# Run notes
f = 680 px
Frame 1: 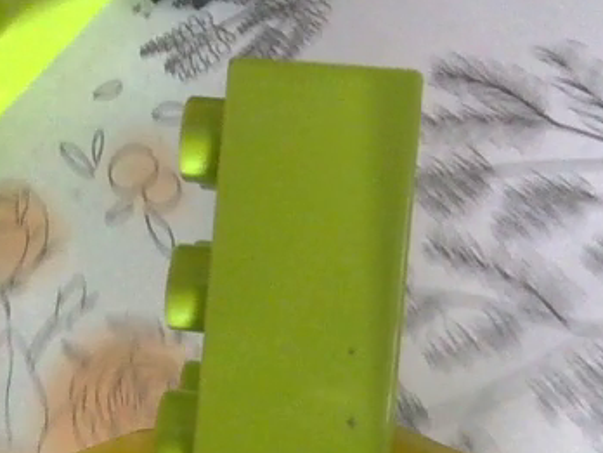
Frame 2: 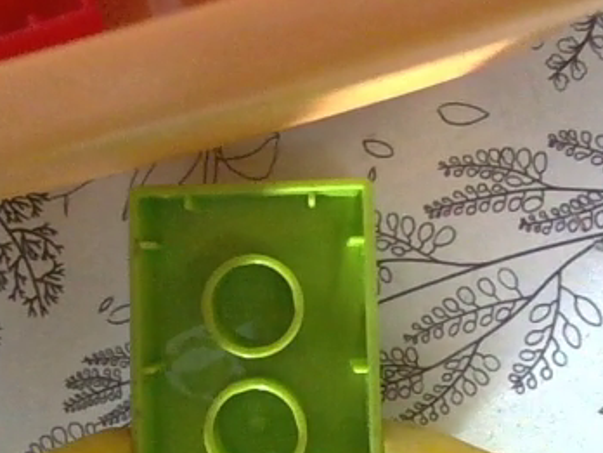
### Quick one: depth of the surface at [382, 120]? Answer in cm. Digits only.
10.1

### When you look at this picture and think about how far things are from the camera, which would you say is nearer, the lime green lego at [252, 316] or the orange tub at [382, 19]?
orange tub

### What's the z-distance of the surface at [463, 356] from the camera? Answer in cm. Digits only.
9.8

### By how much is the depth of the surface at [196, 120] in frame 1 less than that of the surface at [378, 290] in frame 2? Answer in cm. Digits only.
2.7

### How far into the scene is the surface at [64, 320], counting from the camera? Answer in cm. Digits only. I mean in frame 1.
11.6

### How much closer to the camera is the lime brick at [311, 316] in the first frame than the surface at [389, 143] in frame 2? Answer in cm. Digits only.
3.4

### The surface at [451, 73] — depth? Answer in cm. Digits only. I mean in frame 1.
11.8

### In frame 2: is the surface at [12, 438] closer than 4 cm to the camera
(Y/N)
N

